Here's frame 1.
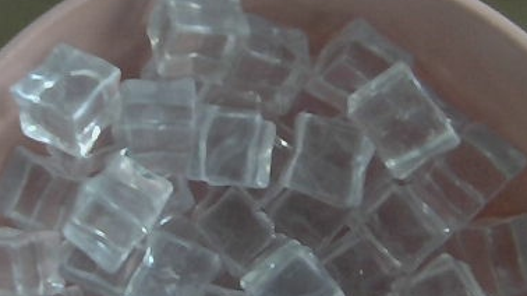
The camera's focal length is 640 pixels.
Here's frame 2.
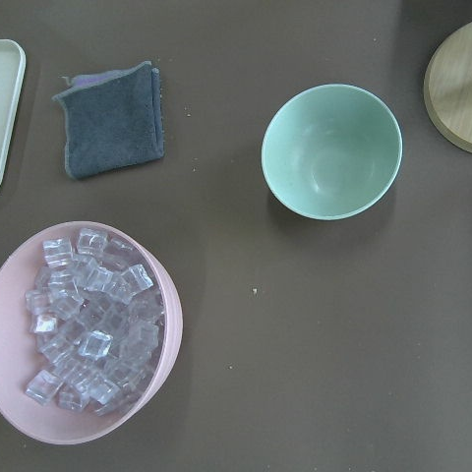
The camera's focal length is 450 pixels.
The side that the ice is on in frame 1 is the left.
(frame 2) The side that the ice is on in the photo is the left.
